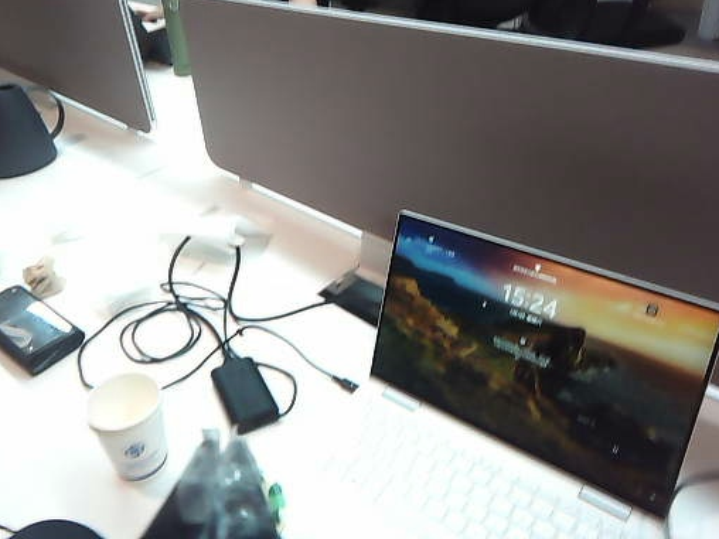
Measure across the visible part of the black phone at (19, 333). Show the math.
Physical size ≈ 8.4 cm
Opposite edges: (5, 351), (44, 303)
Size in the image = √((44 − 5)² + (351 − 303)²) = 62 px
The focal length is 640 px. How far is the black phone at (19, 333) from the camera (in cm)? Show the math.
Depth = focal length × physical size ÷ size in the image = 640 × 8.4 ÷ 62 = 86.7 cm
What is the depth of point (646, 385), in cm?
54.8
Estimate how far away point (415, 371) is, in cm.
69.3
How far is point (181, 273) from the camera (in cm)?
96.5
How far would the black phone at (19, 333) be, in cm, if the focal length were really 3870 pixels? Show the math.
Depth = focal length × physical size ÷ size in the image = 3870 × 8.4 ÷ 62 = 524.3 cm
